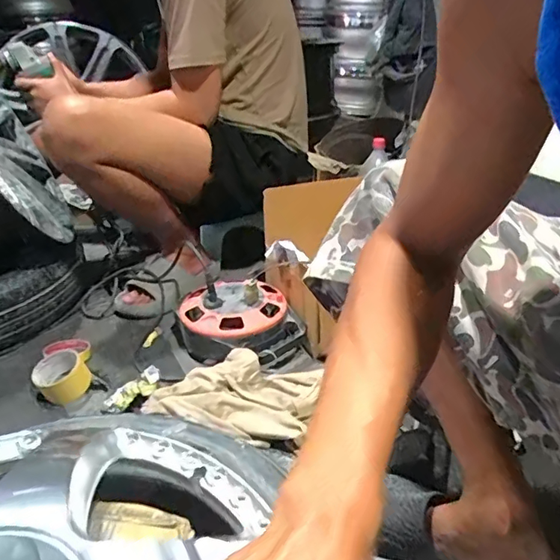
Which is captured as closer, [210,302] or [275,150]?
[210,302]

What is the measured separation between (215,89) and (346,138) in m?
0.68

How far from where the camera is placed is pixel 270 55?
104.2 cm

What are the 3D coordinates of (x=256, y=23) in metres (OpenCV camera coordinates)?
(-0.046, -0.500, 1.002)

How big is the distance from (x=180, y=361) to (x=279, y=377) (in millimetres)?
204

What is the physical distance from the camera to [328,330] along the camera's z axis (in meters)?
0.93

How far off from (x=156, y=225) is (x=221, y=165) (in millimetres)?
231

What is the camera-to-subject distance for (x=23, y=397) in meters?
0.88

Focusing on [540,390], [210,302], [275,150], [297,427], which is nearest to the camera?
[540,390]

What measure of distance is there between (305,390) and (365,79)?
7.267ft

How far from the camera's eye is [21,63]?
1017 mm

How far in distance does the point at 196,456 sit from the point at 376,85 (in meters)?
2.60

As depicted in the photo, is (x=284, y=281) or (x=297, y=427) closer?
(x=297, y=427)

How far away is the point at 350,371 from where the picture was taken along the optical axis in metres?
0.34

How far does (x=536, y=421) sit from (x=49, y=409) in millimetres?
754

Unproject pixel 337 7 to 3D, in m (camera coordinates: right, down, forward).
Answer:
(0.277, -1.318, 2.480)

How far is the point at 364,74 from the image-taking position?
2645mm

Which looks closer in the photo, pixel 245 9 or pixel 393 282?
pixel 393 282

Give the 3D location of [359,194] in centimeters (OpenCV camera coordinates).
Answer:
(9.0, -9.7, 58.2)

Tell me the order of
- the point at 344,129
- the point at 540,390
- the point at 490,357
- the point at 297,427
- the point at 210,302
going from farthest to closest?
the point at 344,129 → the point at 210,302 → the point at 297,427 → the point at 490,357 → the point at 540,390

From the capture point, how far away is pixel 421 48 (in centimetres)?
106.6

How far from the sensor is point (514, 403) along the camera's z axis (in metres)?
0.45

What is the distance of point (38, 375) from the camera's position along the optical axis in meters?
0.89
